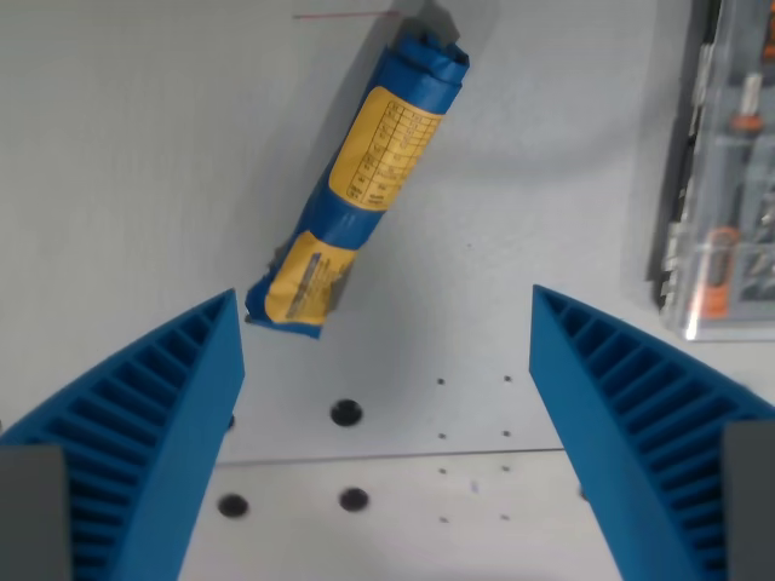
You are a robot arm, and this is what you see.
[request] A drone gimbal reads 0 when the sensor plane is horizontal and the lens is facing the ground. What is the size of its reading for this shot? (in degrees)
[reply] 26
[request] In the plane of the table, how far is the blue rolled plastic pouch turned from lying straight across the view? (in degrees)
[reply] 62
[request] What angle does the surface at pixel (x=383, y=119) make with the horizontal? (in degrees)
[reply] 31
